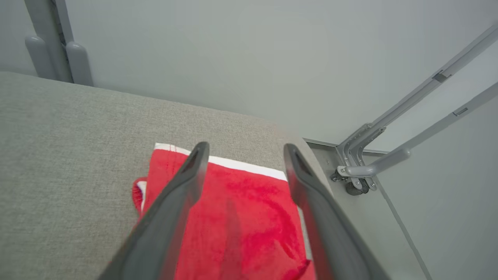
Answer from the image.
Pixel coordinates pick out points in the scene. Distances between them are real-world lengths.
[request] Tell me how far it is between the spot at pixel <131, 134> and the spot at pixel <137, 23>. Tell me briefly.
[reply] roughly 334 millimetres
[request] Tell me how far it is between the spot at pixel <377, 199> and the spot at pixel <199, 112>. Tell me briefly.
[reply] roughly 953 millimetres
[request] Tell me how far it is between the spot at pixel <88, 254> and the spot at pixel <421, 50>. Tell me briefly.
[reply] roughly 822 millimetres
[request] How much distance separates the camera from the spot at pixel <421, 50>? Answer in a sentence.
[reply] It's roughly 539 millimetres from the lens.
